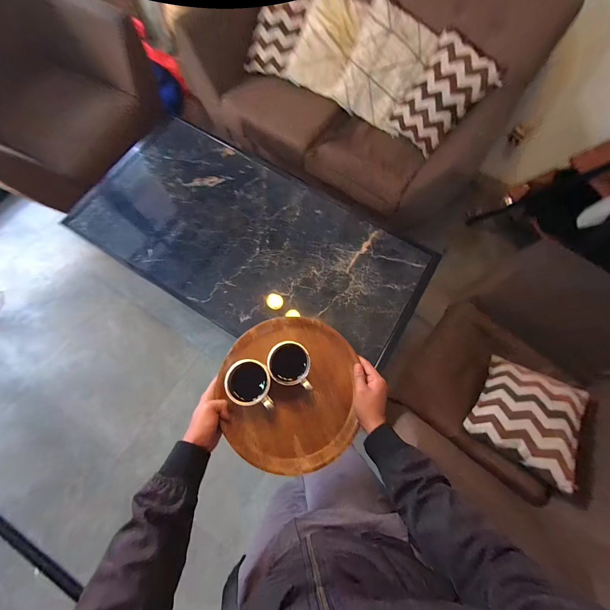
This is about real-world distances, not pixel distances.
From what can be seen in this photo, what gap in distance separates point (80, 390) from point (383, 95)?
208.9 centimetres

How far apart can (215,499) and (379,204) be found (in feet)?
5.081

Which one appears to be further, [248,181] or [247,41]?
[247,41]

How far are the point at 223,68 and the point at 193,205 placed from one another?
795 millimetres

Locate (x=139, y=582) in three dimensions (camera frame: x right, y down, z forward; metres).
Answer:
(-0.196, 0.329, 0.307)

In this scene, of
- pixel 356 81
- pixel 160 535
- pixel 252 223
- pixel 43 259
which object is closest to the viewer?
pixel 160 535

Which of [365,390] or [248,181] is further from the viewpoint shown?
[248,181]

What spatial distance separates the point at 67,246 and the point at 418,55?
214.0 cm

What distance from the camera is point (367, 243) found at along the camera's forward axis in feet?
3.154

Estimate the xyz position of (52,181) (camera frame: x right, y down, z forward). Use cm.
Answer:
(-109.7, -53.8, 112.3)

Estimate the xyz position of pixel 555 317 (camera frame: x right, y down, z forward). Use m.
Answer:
(1.075, 0.051, 1.109)

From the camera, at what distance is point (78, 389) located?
1.365 meters

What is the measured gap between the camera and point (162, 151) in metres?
1.025

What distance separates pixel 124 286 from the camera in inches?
56.98

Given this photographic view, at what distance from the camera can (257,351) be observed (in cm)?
54.7

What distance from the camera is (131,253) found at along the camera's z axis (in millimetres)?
940

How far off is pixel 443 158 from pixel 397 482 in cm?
131.0

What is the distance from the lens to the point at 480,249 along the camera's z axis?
167.5 cm

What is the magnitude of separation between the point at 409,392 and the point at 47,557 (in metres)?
1.645

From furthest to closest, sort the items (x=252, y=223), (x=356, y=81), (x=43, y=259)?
(x=43, y=259)
(x=356, y=81)
(x=252, y=223)

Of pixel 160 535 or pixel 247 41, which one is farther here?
pixel 247 41

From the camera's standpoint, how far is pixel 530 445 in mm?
799

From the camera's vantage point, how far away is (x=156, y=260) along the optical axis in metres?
0.944
